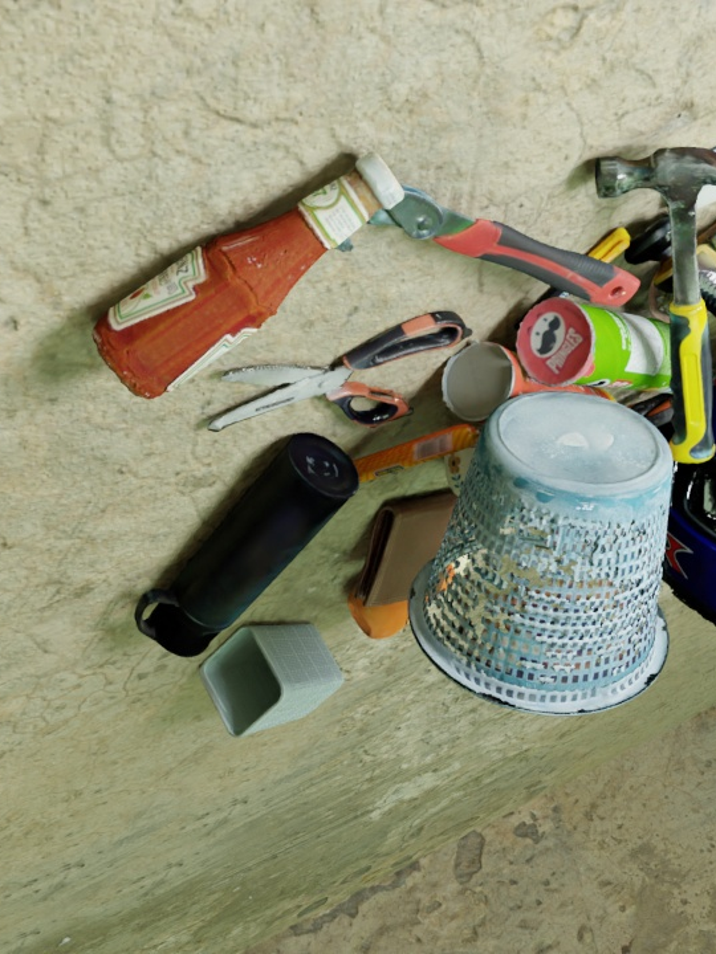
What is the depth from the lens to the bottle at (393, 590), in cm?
131.2
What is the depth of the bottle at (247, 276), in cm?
74.2
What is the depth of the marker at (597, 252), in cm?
100.0
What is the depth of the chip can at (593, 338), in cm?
107.0
